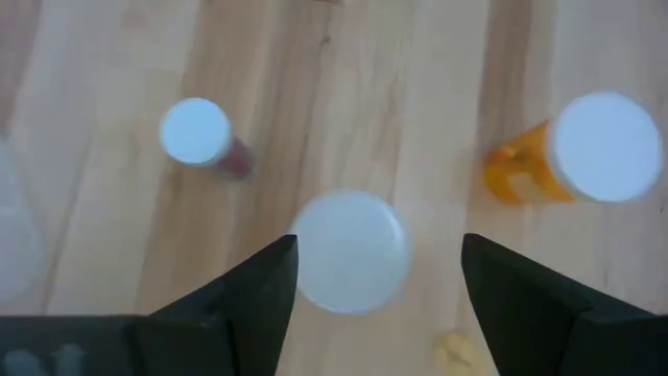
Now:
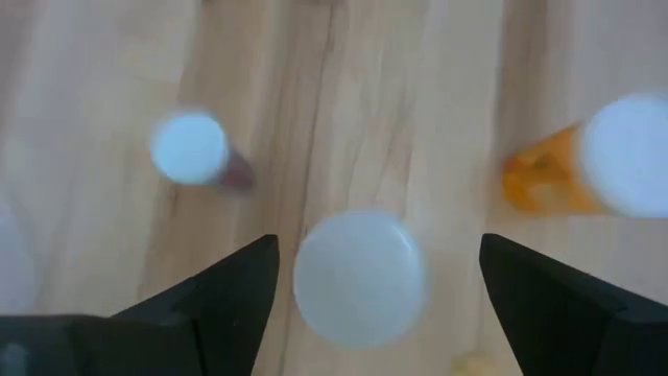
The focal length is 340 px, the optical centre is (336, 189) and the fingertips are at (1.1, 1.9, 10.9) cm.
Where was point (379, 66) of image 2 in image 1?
[371, 62]
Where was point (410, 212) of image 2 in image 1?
[397, 201]
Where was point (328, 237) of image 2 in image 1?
[317, 216]
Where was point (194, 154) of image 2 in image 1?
[199, 138]
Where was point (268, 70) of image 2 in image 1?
[268, 64]
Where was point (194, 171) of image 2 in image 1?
[199, 154]
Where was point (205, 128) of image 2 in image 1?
[210, 114]
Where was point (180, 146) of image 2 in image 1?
[185, 131]
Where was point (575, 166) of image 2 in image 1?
[547, 156]
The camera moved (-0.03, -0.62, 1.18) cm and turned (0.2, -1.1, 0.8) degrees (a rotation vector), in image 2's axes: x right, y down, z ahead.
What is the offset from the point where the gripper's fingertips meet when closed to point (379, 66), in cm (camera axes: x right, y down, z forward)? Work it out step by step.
In image 1: (371, 62)
Lens distortion: small
Corrected for the turn = (371, 62) rotated by (-0.2, 1.1, -0.8) degrees = (376, 63)
Shift in x = 376 - 379 = -3 px, too small to triangulate
Estimated depth ≈ 19.6 cm
Right of the camera = (x - centre x) * depth / focal length = (379 - 336) * 19.6 / 340 = 2.5 cm
Down from the camera = (y - centre y) * depth / focal length = (66 - 189) * 19.6 / 340 = -7.1 cm
Offset = (right, down, depth) - fingertips = (2.5, -7.1, 19.6) - (1.1, 1.9, 10.9) = (1.4, -9.0, 8.7) cm
Between the fingers? no
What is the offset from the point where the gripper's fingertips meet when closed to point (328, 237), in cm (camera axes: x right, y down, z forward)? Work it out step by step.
In image 1: (317, 216)
Lens distortion: small
Corrected for the turn = (317, 216) rotated by (-0.2, 1.1, -0.8) degrees = (324, 217)
Shift in y = 217 - 237 = -20 px
Pixels from centre = 217 - 189 = 28 px
Depth = (focal length * move down - pixels from centre * move ahead) / shift = (340 * (-0.62) - 28 * 1.18) / (-20) = (-210.8 - 33.04) / (-20) = -243.84 / (-20) = 12.2 cm
Right of the camera = (x - centre x) * depth / focal length = (328 - 336) * 12.2 / 340 = -0.3 cm
Down from the camera = (y - centre y) * depth / focal length = (237 - 189) * 12.2 / 340 = 1.7 cm
Offset = (right, down, depth) - fingertips = (-0.3, 1.7, 12.2) - (1.1, 1.9, 10.9) = (-1.4, -0.2, 1.3) cm
Between the fingers? maybe
